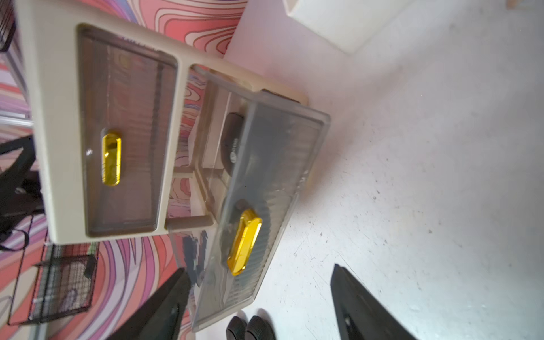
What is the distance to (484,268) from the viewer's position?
0.421ft

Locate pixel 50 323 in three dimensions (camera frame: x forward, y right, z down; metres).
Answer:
(0.490, -0.548, 0.371)

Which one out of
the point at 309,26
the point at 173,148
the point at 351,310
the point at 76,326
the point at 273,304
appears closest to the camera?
the point at 351,310

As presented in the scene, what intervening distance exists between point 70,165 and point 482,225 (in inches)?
12.73

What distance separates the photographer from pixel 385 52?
0.190 m

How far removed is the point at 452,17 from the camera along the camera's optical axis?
0.150 m

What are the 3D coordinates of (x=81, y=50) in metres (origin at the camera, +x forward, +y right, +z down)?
(0.136, -0.130, -0.080)

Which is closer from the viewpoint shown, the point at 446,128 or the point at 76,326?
the point at 446,128

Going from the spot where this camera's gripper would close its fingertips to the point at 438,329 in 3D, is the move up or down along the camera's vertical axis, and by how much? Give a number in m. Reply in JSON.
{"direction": "down", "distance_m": 0.063}

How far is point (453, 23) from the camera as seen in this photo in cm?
15.0

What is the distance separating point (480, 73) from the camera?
0.137m

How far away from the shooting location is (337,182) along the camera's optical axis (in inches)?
8.85

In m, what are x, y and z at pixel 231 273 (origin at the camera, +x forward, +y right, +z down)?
(0.164, -0.027, 0.083)

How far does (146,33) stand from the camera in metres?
0.153

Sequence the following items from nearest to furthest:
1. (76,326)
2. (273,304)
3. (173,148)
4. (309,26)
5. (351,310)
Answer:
(351,310) < (309,26) < (173,148) < (273,304) < (76,326)

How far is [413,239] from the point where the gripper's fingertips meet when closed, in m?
0.143

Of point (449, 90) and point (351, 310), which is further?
point (449, 90)

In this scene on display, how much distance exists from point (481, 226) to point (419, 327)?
8.9 centimetres

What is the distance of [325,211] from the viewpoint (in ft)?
0.771

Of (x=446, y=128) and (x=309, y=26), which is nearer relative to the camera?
(x=446, y=128)

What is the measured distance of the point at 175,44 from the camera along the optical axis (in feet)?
0.543

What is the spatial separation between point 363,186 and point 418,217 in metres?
0.052

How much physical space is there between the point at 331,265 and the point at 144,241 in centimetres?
67.3

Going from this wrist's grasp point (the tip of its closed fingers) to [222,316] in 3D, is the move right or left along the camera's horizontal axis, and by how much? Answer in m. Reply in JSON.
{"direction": "left", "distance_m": 0.038}

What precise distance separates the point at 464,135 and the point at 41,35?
0.298 meters

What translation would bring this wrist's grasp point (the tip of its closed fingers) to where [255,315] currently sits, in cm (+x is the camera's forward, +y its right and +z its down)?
(24.1, -1.3, 19.0)

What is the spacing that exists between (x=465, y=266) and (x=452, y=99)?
116mm
